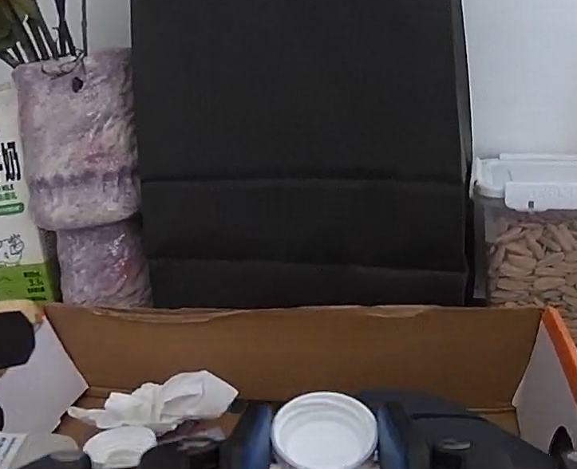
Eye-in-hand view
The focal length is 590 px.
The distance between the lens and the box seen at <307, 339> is 34.5 centimetres.
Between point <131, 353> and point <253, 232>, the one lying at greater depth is point <253, 232>.
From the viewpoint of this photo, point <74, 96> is 46.6 centimetres away.
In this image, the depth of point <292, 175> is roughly 43.0 centimetres.
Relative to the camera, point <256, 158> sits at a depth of 43.7 centimetres.
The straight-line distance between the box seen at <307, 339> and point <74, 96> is 28.8 centimetres.
